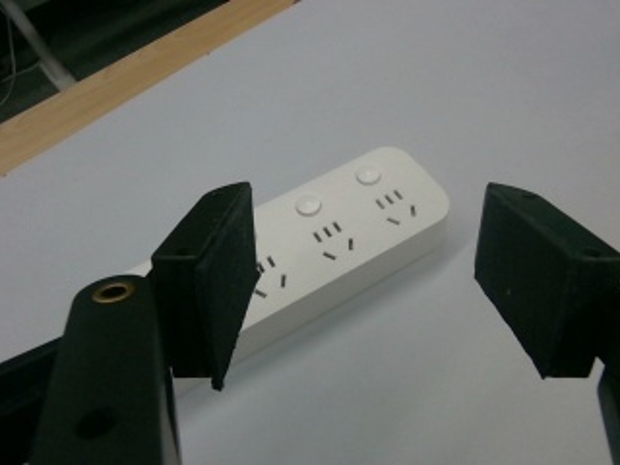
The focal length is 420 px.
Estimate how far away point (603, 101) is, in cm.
32.7
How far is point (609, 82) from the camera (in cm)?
33.9
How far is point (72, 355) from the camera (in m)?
0.06
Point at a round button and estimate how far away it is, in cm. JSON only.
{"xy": [369, 175], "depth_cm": 25.7}
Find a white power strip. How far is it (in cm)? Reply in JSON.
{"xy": [355, 223], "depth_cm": 24.1}
